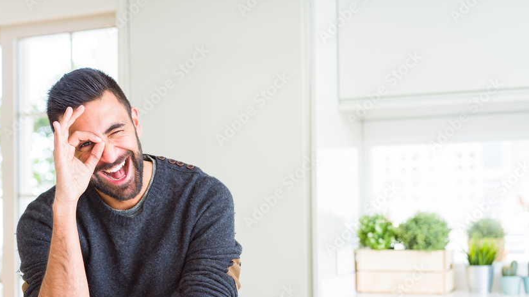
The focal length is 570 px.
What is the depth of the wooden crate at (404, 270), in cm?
218.2
